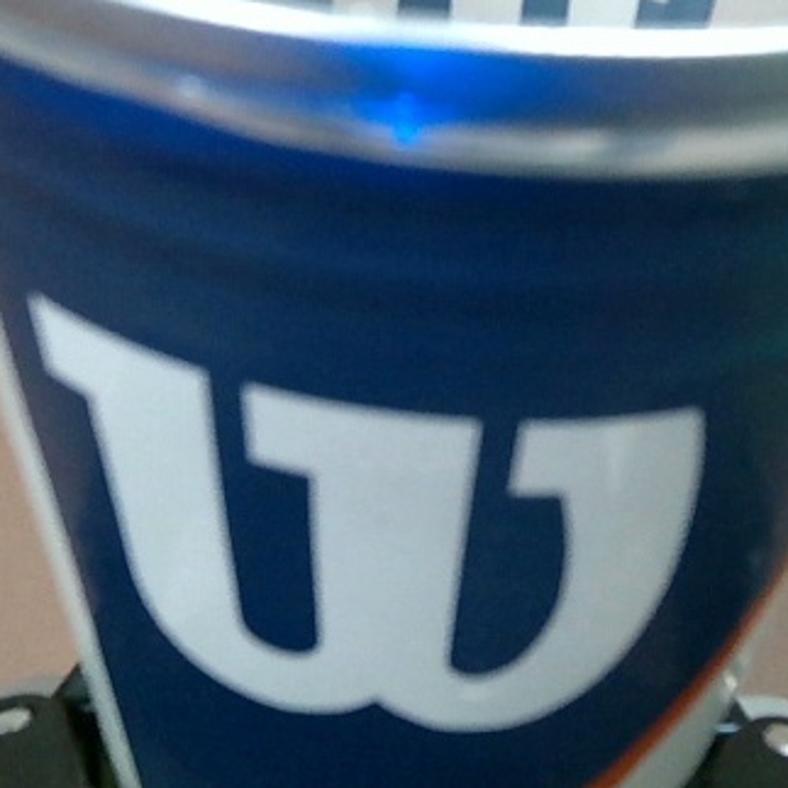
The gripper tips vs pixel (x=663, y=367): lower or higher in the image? lower
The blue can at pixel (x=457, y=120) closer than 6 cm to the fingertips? no
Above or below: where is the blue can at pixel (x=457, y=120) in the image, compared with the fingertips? above
